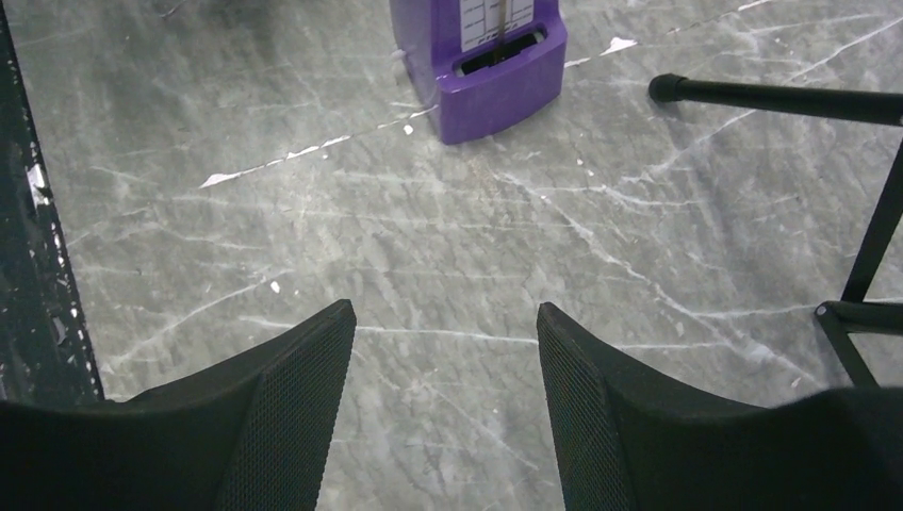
[request] Suppose someone exchanges the positions of the tripod leg at (860, 284) and the metronome at (480, 47); where would the metronome at (480, 47) sit relative to the tripod leg at (860, 284) in the photo, left or right?
[a] right
[b] left
[reply] a
[request] For someone standing opposite the camera and facing it, is the metronome at (480, 47) to their left or right of the tripod leg at (860, 284)?
[a] right
[b] left
[reply] a
